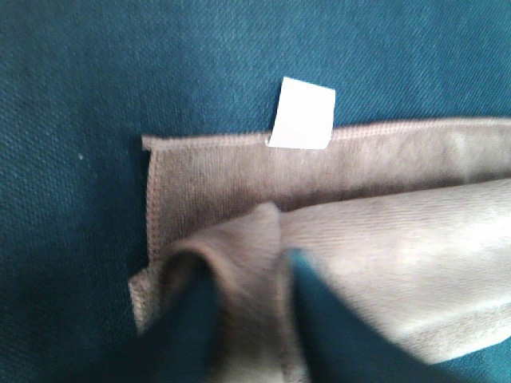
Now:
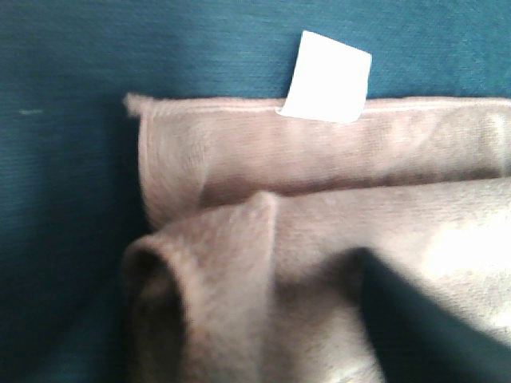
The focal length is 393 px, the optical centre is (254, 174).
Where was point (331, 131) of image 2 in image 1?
[311, 156]
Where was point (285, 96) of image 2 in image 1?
[271, 132]
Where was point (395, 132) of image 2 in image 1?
[364, 154]
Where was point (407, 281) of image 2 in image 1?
moved
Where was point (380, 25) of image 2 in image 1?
[347, 69]
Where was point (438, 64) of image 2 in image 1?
[400, 95]
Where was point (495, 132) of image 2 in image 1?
[455, 148]
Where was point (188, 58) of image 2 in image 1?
[194, 109]
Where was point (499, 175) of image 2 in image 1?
[463, 183]
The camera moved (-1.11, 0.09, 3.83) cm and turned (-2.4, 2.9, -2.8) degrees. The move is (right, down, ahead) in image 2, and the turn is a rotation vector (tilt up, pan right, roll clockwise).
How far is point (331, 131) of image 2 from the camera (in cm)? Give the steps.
In image 1: (311, 156)
Lens distortion: small
Without the rotation = (311, 156) rotated by (2.4, -2.9, 2.8) degrees = (292, 142)
Shift in x = 292 - 331 = -39 px
Pixels from centre = 292 - 254 = 38 px
Depth = (focal length × move right - pixels from centre × move ahead) / shift = (393 × (-1.11) - 38 × 3.83) / (-39) = (-436.23 - 145.54) / (-39) = -581.77 / (-39) = 14.9 cm
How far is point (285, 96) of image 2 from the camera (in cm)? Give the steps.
In image 1: (271, 132)
Lens distortion: small
Without the rotation = (271, 132) rotated by (2.4, -2.9, 2.8) degrees = (254, 116)
Shift in x = 254 - 285 = -31 px
Pixels from centre = 254 - 254 = 0 px
Depth = (focal length × move right - pixels from centre × move ahead) / shift = (393 × (-1.11) - 0 × 3.83) / (-31) = (-436.23 - 0) / (-31) = -436.23 / (-31) = 14.1 cm
